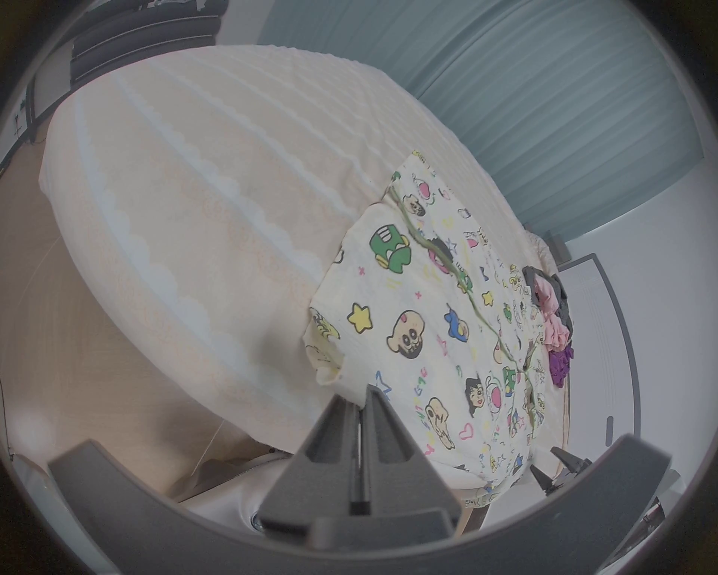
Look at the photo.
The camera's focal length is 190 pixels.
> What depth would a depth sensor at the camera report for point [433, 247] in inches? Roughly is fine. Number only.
9
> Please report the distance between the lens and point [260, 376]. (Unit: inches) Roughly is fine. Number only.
4
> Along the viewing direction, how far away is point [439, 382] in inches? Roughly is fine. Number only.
6
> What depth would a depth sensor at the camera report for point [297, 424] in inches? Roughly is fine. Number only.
4
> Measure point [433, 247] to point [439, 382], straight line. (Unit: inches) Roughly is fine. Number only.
6
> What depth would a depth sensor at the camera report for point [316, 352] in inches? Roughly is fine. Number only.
5
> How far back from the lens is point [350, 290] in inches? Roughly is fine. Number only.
6
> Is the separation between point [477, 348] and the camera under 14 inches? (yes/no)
yes
